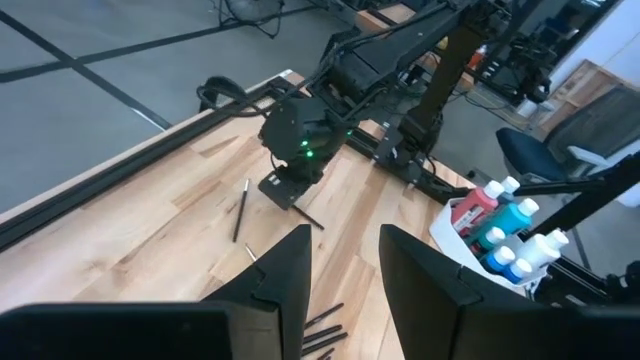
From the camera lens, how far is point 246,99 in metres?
0.717

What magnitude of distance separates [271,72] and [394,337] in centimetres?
254.4

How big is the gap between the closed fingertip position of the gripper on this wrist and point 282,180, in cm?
36.4

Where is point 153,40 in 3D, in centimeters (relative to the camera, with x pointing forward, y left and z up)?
(232.5, 122.0, 103.3)

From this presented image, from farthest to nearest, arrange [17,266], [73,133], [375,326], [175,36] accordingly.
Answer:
[175,36] > [73,133] > [375,326] > [17,266]

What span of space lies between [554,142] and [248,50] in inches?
98.85

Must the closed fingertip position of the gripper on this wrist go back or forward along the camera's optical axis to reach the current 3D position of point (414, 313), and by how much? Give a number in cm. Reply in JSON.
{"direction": "back", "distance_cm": 3.1}

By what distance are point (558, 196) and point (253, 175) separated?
65.9 centimetres

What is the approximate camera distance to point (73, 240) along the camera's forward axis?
39.3 cm

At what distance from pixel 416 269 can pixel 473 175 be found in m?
2.831

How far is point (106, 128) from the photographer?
162.0cm

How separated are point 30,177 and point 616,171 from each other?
186.8cm

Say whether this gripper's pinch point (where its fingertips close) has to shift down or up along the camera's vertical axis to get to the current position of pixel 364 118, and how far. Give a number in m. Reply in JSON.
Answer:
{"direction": "up", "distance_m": 0.102}

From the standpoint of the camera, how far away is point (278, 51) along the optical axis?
3005mm

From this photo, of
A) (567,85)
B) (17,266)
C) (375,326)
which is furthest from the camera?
(567,85)

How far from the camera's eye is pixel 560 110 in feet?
12.825

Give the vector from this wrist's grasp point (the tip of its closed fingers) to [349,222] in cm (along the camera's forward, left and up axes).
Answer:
(50.2, -4.2, -5.5)

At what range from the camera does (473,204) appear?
603 millimetres

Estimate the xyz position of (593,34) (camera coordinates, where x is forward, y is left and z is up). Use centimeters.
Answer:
(351.6, -297.8, 163.1)

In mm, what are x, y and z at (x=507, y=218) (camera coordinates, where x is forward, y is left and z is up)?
(597, -344, -66)

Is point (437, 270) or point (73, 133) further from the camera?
point (73, 133)

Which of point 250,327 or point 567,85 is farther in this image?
point 567,85

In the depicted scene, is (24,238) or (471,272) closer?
(471,272)

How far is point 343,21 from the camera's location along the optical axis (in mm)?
4354

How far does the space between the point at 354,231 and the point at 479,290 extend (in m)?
0.541

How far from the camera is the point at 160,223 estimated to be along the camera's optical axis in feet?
1.497

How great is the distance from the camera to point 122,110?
5.738 feet
